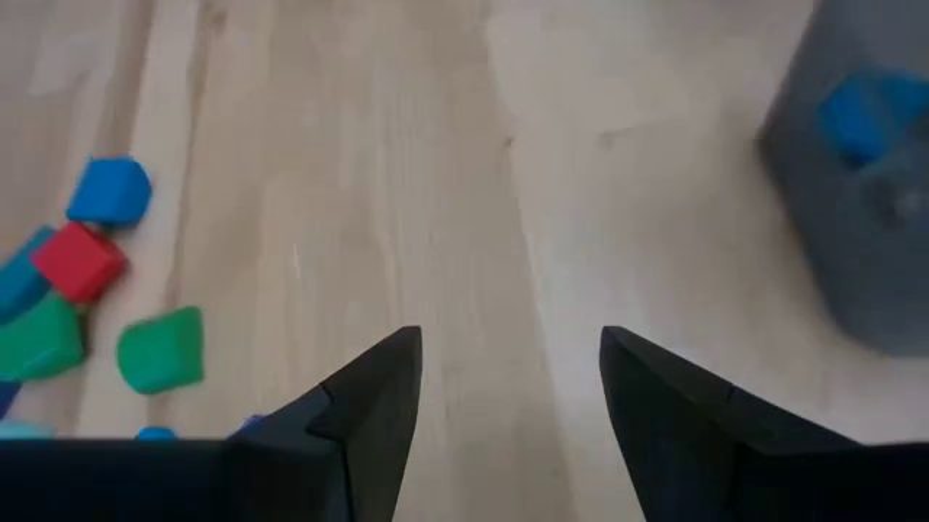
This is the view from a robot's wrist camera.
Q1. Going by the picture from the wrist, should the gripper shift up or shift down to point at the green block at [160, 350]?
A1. down

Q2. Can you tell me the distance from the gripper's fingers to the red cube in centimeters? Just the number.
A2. 25.6

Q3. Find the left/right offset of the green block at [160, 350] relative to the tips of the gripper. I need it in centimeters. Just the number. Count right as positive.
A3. -15.7

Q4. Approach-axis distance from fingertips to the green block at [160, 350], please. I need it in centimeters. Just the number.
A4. 9.7

